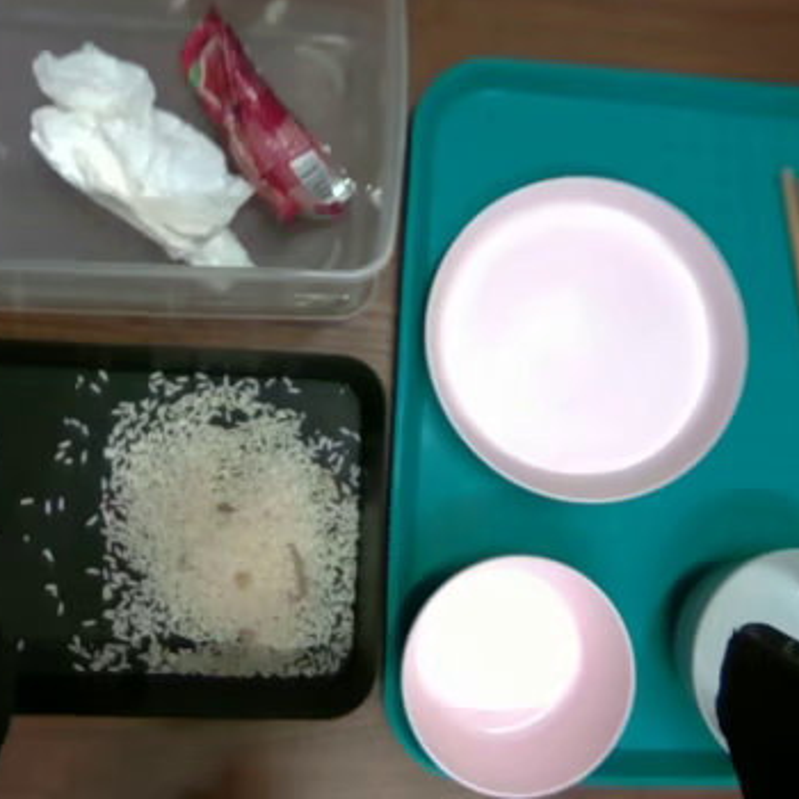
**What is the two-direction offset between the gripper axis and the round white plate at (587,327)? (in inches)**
To center the round white plate at (587,327) on the tool axis, the gripper moves 5.0 inches right and 3.4 inches down.

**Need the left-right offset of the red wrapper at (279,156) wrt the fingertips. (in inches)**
Roughly 2.0 inches left for the red wrapper at (279,156).

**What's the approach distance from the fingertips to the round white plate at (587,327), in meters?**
It's 0.336 meters.

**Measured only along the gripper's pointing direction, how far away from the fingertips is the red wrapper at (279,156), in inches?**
Approx. 14.2 inches.

